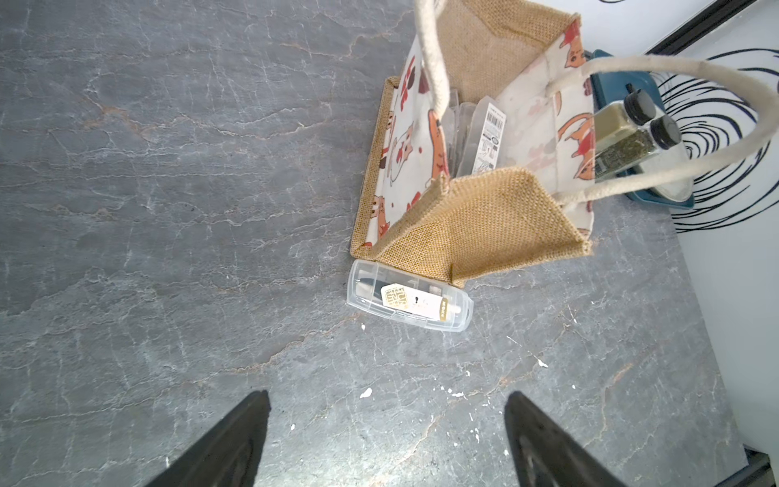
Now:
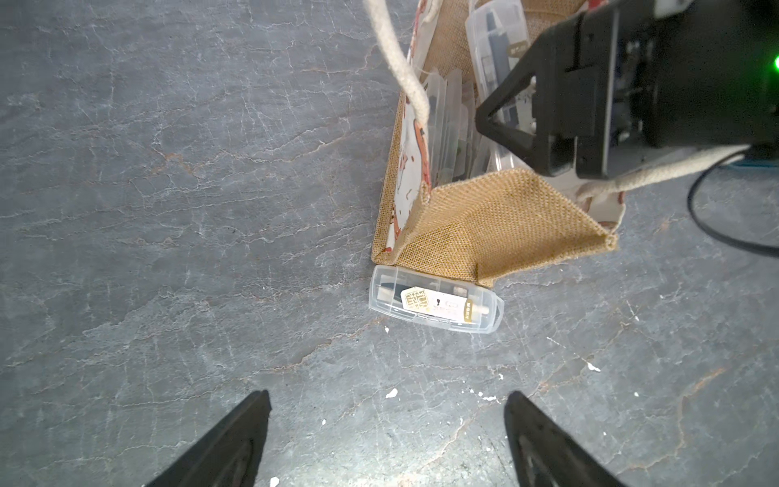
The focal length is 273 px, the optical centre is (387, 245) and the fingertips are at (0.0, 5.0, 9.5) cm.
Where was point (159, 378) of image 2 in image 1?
[80, 384]
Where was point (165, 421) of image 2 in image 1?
[87, 437]
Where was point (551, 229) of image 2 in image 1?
[532, 232]
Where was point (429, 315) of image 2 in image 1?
[407, 313]
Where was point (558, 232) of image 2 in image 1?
[538, 236]
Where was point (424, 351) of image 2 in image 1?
[399, 348]
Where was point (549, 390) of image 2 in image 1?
[508, 385]
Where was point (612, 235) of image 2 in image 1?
[587, 241]
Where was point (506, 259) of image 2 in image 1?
[483, 261]
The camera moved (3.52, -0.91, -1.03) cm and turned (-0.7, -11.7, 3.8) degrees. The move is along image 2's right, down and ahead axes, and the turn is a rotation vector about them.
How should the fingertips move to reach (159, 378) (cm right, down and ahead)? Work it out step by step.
Match in image 1: (80, 384)
Lens distortion: small
With the camera's turn undone = (80, 384) rotated by (0.7, 11.7, -3.8) degrees = (192, 372)
Disparity in x = 192 - 159 = 33 px
Pixels from centre = 192 - 387 = -195 px
Depth = (focal length * move right - pixels from centre * move ahead) / disparity = (273 * 3.52 - (-195) * (-1.03)) / 33 = (960.96 - 200.85) / 33 = 760.11 / 33 = 23.0 cm
Right of the camera ~ -19.3 cm
Down from the camera ~ 10.5 cm
From the fingertips = (right, down, depth) - fingertips = (-19.3, 10.5, 23.0) - (0.0, 5.0, 9.5) = (-19.3, 5.5, 13.5) cm
Between the fingers? no
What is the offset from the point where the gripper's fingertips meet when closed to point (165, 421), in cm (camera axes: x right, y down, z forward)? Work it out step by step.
Match in image 1: (87, 437)
Lens distortion: small
With the camera's turn undone = (87, 437) rotated by (0.7, 11.7, -3.8) degrees = (200, 416)
Disparity in x = 200 - 165 = 35 px
Pixels from centre = 200 - 387 = -187 px
Depth = (focal length * move right - pixels from centre * move ahead) / disparity = (273 * 3.52 - (-187) * (-1.03)) / 35 = (960.96 - 192.61) / 35 = 768.35 / 35 = 22.0 cm
Right of the camera ~ -17.9 cm
Down from the camera ~ 13.3 cm
From the fingertips = (right, down, depth) - fingertips = (-17.9, 13.3, 22.0) - (0.0, 5.0, 9.5) = (-17.9, 8.3, 12.5) cm
Between the fingers? no
